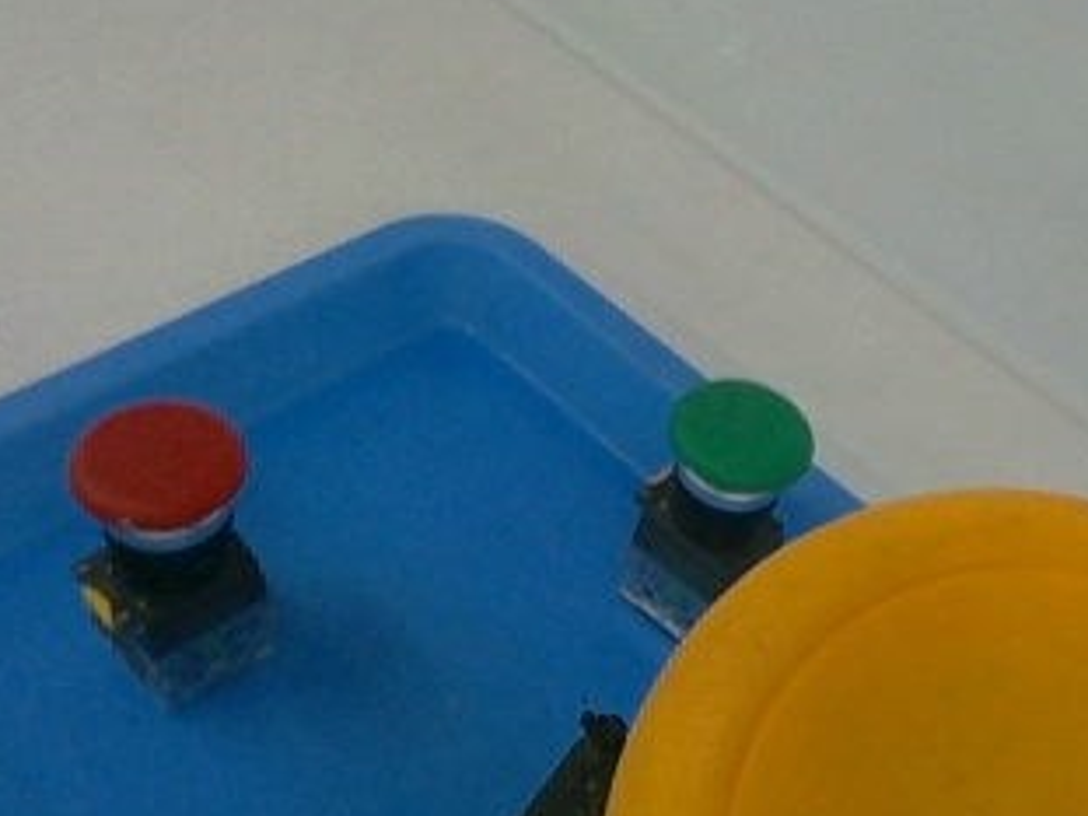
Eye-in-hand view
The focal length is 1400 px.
**Question:** Set the gripper width for the green button: how wide is it?
**Answer:** 0.036 m

**Question:** Report the depth value at the green button.
**Answer:** 0.356 m

